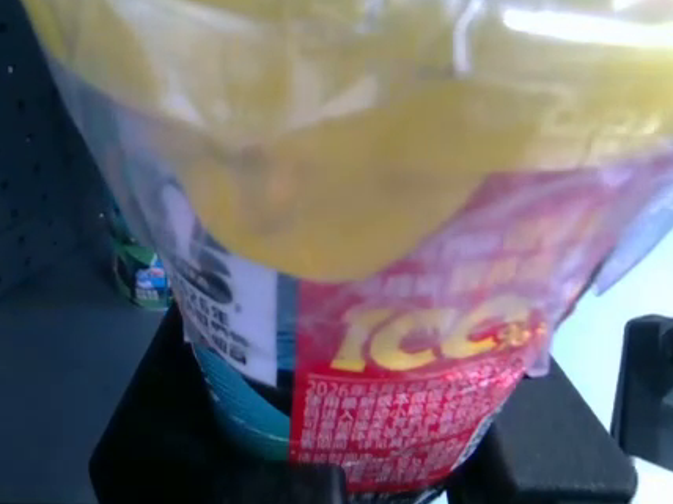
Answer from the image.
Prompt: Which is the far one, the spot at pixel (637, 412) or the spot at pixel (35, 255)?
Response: the spot at pixel (637, 412)

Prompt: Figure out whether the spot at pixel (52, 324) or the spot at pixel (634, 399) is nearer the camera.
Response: the spot at pixel (52, 324)

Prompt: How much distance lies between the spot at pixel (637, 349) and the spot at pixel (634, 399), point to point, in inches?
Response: 2.9 inches

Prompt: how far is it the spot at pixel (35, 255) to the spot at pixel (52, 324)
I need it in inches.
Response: 2.2 inches

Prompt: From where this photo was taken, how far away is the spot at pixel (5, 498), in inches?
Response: 11.1 inches

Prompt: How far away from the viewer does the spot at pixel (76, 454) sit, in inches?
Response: 12.2 inches

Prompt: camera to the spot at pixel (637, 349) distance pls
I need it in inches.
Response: 23.3 inches

